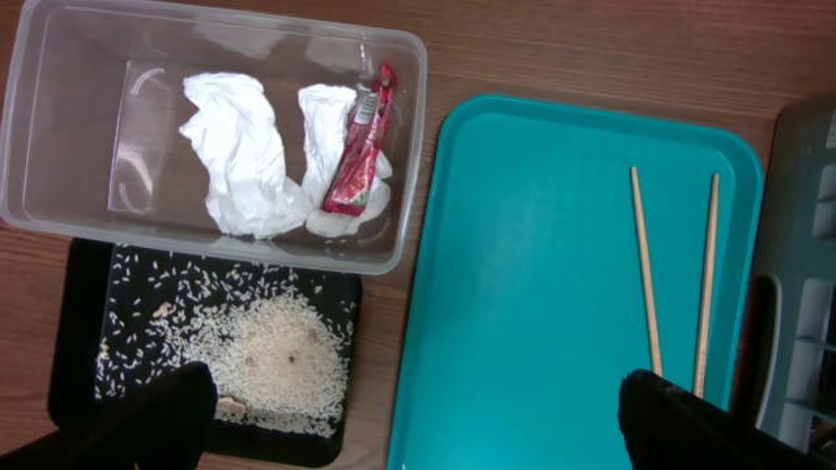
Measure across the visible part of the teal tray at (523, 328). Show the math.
Physical size ≈ 30.3 cm
Edge pixels: (416, 278), (740, 326)
Apparent size = sqrt((740 - 416)^2 + (326 - 278)^2) = 328 px
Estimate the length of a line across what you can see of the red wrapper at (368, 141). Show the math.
Physical size ≈ 3.2 cm
Edge pixels: (347, 135), (381, 145)
Apparent size = sqrt((381 - 347)^2 + (145 - 135)^2) = 35 px
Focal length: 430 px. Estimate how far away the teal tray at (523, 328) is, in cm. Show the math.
Depth = focal length * physical size / apparent size = 430 * 30.3 / 328 = 39.7 cm
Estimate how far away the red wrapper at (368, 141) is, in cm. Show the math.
Depth = focal length * physical size / apparent size = 430 * 3.2 / 35 = 39.3 cm
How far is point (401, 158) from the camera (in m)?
0.397
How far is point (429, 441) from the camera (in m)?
0.403
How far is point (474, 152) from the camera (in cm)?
40.7
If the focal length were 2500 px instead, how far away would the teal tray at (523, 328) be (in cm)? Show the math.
Depth = focal length * physical size / apparent size = 2500 * 30.3 / 328 = 230.9 cm
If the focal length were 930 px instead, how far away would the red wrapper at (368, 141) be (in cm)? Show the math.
Depth = focal length * physical size / apparent size = 930 * 3.2 / 35 = 85.0 cm
